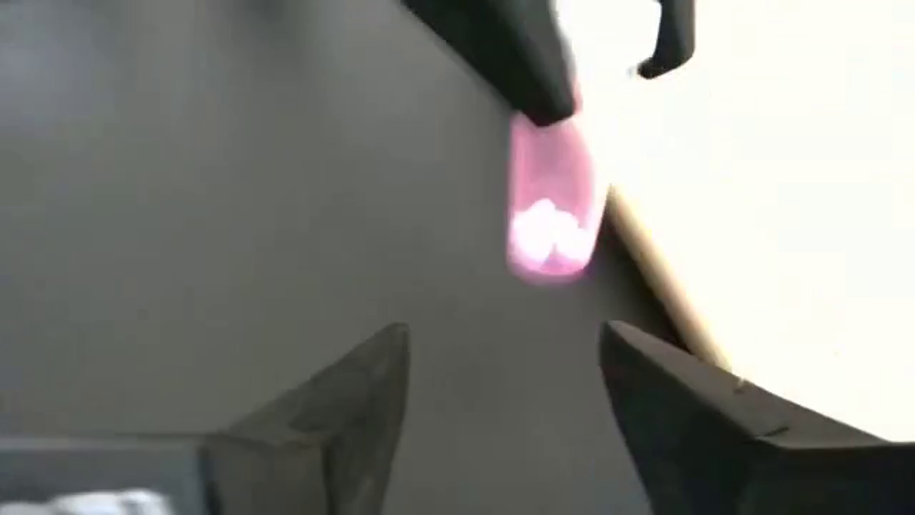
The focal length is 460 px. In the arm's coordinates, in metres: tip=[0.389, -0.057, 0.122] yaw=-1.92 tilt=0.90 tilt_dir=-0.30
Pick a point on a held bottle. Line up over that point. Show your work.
Held bottle: at (549, 208)
Spot straight below the gripper: (495, 437)
Error right in the picture ≈ 0.011 m
Error up in the picture ≈ 0.026 m
Picture right, in the arm's axes = (cos(yaw), sin(yaw)) = (cos(-1.92), sin(-1.92)) = (-0.342, -0.940)
Picture up, in the arm's axes = (-sin(yaw), cos(yaw)) = (0.940, -0.342)
Move = error right × picture right + error up × picture up = 0.011 × (-0.342, -0.940) + 0.026 × (0.940, -0.342) = (0.021, -0.019) m
New position = tip + move = (0.389, -0.057) + (0.021, -0.019) = (0.410, -0.076) m
Distance to move = √(0.021² + (-0.019)²) = 0.028 m
Already lined up (within 0.02 m)? 0.028 ≥ 0.02, so no
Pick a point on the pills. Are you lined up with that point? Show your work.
Pills: at (549, 245)
Spot straight below the gripper: (495, 437)
Error right in the picture ≈ 0.012 m
Error up in the picture ≈ 0.022 m
Picture right, in the arm's axes = (cos(yaw), sin(yaw)) = (cos(-1.92), sin(-1.92)) = (-0.342, -0.940)
Picture up, in the arm's axes = (-sin(yaw), cos(yaw)) = (0.940, -0.342)
Move = error right × picture right + error up × picture up = 0.012 × (-0.342, -0.940) + 0.022 × (0.940, -0.342) = (0.017, -0.019) m
New position = tip + move = (0.389, -0.057) + (0.017, -0.019) = (0.406, -0.076) m
Distance to move = √(0.017² + (-0.019)²) = 0.025 m
Lined up (within 0.02 m)? 0.025 ≥ 0.02, so no
